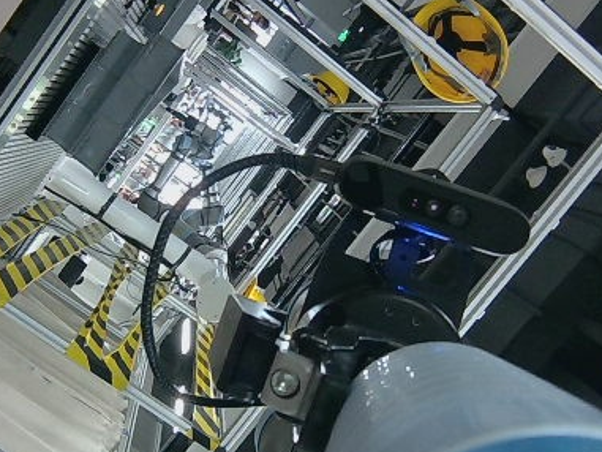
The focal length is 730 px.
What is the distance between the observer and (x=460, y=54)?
2041 mm

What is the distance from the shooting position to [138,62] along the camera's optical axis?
214.8 cm

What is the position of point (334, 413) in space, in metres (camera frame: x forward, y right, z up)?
(0.207, 0.009, -0.053)

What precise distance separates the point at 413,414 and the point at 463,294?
194 mm

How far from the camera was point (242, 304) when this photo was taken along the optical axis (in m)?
0.27

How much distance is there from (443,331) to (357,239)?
0.213 ft

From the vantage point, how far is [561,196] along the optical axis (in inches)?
53.46

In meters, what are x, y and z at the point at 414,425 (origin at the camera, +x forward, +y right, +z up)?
(0.139, 0.022, -0.038)

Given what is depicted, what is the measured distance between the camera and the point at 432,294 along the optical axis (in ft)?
1.08

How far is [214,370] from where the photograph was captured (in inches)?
10.36

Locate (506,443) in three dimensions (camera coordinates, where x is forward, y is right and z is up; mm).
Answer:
(190, 53, -56)

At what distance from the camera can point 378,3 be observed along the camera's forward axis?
185.4 centimetres

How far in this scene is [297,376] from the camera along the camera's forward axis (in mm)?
222

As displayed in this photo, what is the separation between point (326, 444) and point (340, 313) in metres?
0.11

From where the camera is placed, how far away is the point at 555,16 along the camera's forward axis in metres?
1.27
